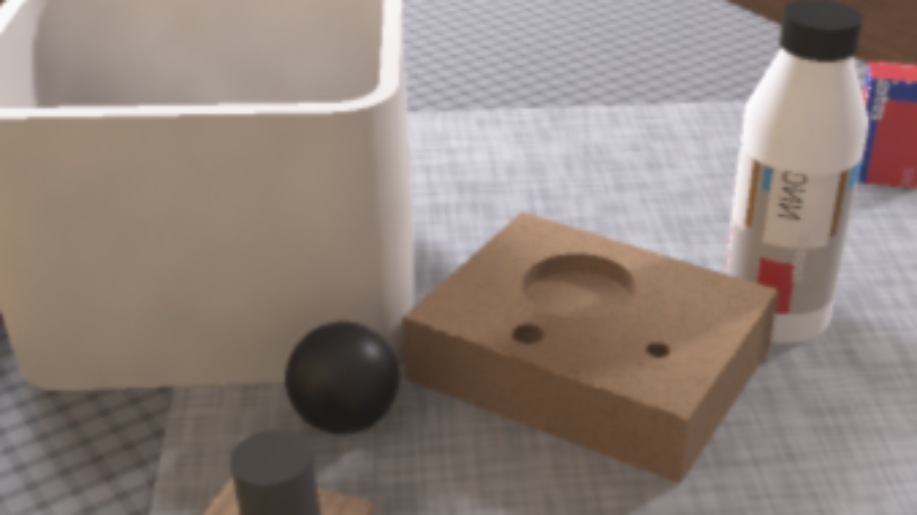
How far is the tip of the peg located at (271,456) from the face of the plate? 1.2 in
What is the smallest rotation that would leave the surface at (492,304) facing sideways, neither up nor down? 90°
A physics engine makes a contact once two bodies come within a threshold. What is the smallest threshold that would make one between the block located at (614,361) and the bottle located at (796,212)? 0.2 in
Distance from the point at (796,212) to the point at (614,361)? 3.9 in
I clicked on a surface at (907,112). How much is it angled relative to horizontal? 90°
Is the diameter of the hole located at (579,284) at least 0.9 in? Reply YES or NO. YES
